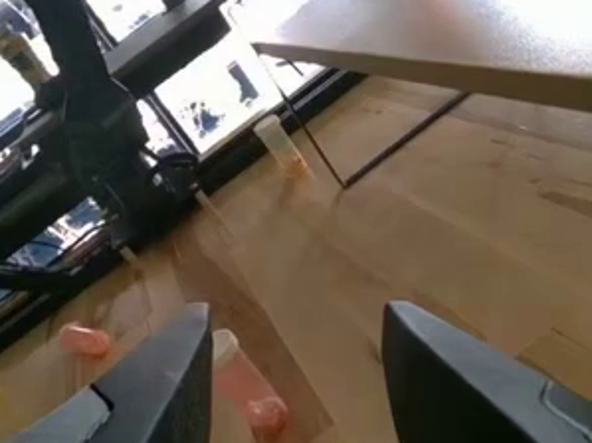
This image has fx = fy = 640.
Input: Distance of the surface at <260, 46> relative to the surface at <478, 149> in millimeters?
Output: Roughly 181mm
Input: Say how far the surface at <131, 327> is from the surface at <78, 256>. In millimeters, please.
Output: Roughly 233mm
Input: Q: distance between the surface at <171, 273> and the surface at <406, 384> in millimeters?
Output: Roughly 548mm
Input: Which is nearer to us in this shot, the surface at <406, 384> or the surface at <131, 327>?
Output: The surface at <406, 384>
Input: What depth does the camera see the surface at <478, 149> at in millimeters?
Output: Roughly 491mm
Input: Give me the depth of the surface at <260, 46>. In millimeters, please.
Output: Roughly 491mm
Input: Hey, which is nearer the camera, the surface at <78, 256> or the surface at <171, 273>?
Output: The surface at <171, 273>
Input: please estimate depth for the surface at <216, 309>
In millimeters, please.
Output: Roughly 517mm
